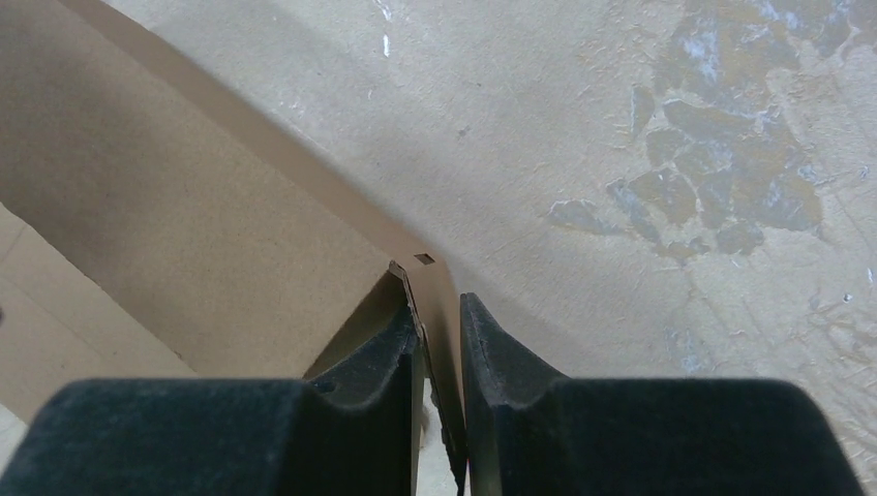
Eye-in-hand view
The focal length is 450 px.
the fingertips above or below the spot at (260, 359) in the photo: above
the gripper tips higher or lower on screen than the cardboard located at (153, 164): lower
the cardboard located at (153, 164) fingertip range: 144 millimeters
